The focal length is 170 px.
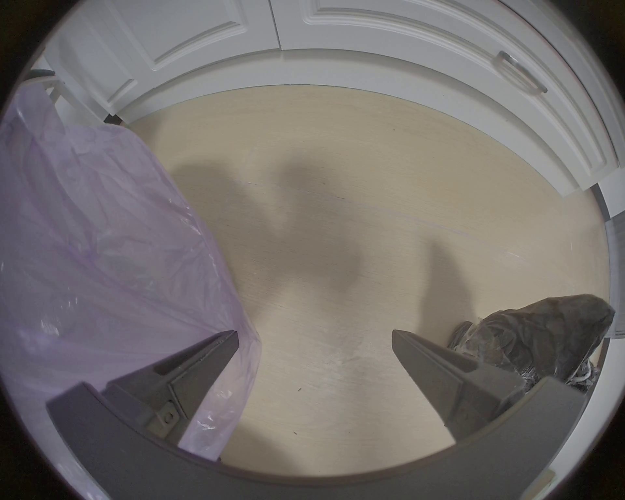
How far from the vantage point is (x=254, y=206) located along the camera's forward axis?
0.702 feet

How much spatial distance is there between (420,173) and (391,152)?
52 millimetres

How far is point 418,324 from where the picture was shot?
0.540ft

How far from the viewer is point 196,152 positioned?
247 millimetres

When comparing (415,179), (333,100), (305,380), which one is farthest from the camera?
(333,100)

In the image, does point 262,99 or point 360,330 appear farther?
point 262,99

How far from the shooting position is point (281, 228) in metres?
0.204

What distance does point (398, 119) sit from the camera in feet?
0.732

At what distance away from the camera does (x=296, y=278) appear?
0.190 m

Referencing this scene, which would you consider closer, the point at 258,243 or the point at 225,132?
the point at 258,243

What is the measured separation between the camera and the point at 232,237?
20.9cm

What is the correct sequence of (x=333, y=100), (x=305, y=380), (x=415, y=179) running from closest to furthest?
1. (x=305, y=380)
2. (x=415, y=179)
3. (x=333, y=100)

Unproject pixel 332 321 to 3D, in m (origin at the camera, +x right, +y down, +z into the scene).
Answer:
(0.023, 0.077, 0.177)

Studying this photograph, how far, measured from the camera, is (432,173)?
7.83 inches

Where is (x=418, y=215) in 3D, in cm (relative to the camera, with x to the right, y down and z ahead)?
(13.5, -4.5, 19.0)

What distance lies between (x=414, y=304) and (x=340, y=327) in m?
0.089

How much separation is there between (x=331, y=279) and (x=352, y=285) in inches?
0.96

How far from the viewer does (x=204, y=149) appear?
0.809ft

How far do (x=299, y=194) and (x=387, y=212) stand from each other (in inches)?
4.47

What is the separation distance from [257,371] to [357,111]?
414mm

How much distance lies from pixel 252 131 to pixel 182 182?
0.492 ft

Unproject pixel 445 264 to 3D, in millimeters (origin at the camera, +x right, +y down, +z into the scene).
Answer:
(165, 17, 174)

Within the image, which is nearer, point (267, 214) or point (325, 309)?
point (325, 309)
